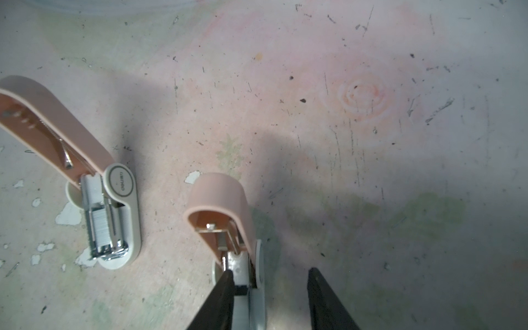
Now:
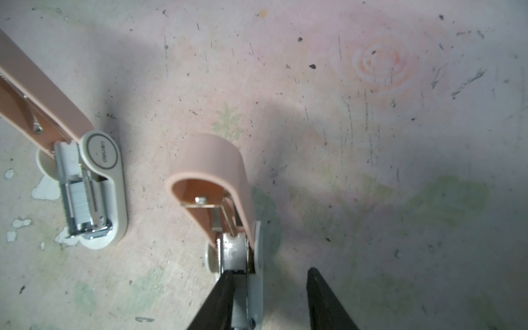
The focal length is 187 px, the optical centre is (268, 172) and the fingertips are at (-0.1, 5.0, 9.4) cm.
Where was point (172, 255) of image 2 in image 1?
[181, 273]
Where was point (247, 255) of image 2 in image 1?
[249, 271]
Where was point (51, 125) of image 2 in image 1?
[79, 161]
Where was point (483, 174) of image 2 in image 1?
[458, 190]
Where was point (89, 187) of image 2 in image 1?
[109, 214]
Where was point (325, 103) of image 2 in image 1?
[315, 132]
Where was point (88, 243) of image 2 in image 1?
[106, 264]
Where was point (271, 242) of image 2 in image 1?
[271, 259]
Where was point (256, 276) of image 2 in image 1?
[258, 290]
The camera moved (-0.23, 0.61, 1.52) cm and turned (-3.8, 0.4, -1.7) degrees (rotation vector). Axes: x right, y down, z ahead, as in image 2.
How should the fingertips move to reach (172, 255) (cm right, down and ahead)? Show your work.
In image 1: (181, 273)
Lens distortion: small
Corrected for the turn = (181, 273) rotated by (3.8, -0.4, 1.7) degrees = (180, 255)
Disparity in x = 180 - 172 = 8 px, too small to triangulate
Depth: about 11.9 cm
Right of the camera: about -6.1 cm
Down from the camera: about 5.0 cm
From the fingertips = (right, down, depth) - fingertips = (-6.1, 5.0, 11.9) - (-0.1, 5.0, 9.4) = (-6.0, 0.0, 2.5) cm
Between the fingers? no
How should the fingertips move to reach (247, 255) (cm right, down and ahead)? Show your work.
In image 1: (249, 271)
Lens distortion: small
Corrected for the turn = (249, 271) rotated by (3.8, -0.4, 1.7) degrees = (246, 255)
Disparity in x = 246 - 247 = -1 px, too small to triangulate
Depth: about 9.7 cm
Right of the camera: about -1.1 cm
Down from the camera: about 4.0 cm
From the fingertips = (right, down, depth) - fingertips = (-1.1, 4.0, 9.7) - (-0.1, 5.0, 9.4) = (-1.0, -1.0, 0.3) cm
Between the fingers? maybe
